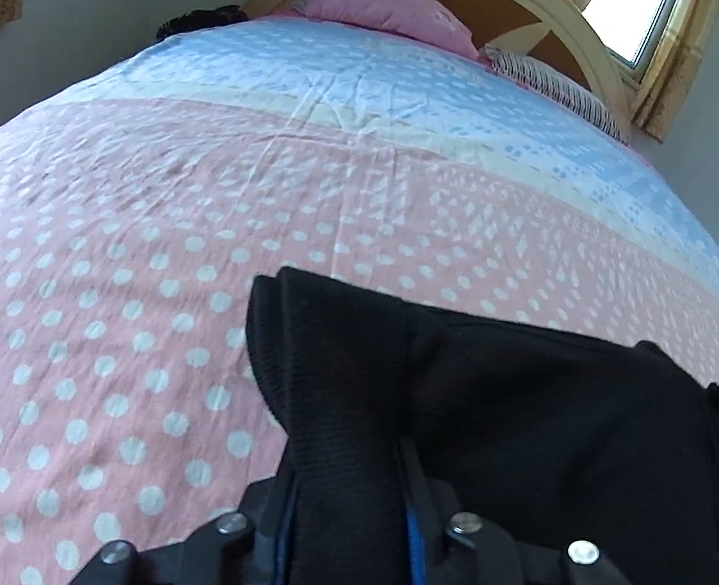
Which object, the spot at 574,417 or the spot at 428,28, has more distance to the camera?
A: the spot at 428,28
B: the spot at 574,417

A

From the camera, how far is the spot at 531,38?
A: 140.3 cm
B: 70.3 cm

A

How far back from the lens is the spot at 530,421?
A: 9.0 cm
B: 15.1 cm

B

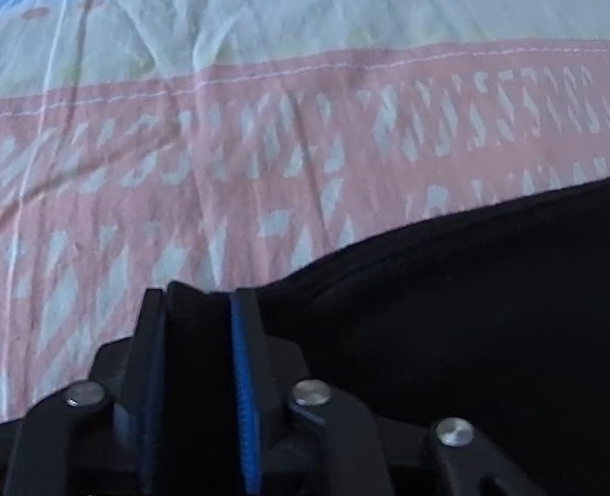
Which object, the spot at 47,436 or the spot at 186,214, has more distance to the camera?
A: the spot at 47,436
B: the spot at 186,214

B

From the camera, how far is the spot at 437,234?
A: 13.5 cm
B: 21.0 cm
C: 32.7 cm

A

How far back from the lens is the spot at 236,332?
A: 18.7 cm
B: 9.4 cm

B

